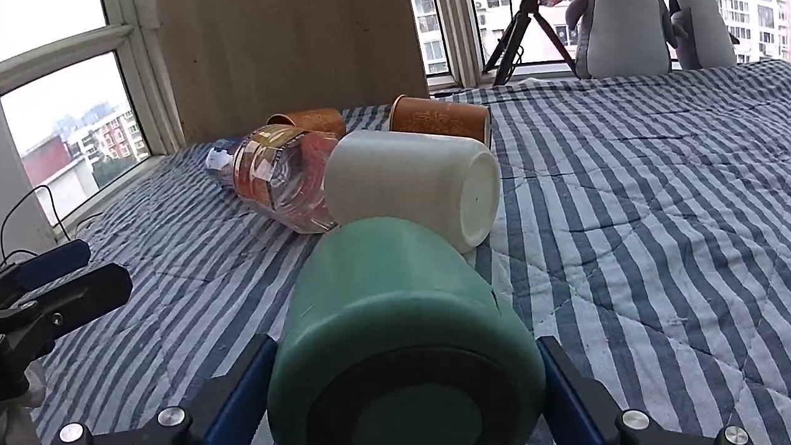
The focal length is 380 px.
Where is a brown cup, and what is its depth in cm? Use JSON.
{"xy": [412, 114], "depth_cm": 32.9}
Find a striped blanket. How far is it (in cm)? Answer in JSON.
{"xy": [699, 229], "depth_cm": 19.1}
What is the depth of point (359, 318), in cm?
7.7
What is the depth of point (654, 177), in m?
0.253
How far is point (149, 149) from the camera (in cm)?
81.2
